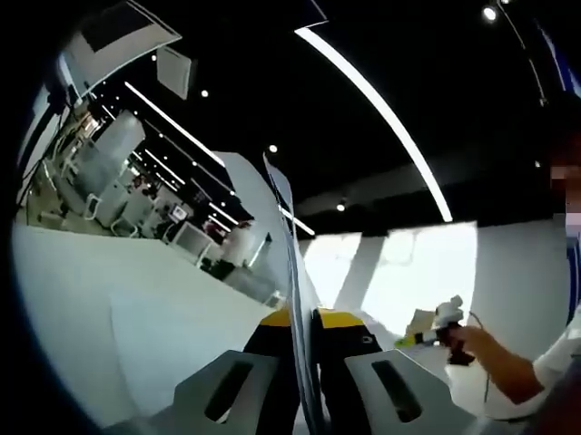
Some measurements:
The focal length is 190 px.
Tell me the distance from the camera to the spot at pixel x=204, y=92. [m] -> 2.13 m
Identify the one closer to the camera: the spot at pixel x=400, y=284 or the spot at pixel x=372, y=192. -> the spot at pixel x=400, y=284
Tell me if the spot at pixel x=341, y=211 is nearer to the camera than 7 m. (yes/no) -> yes
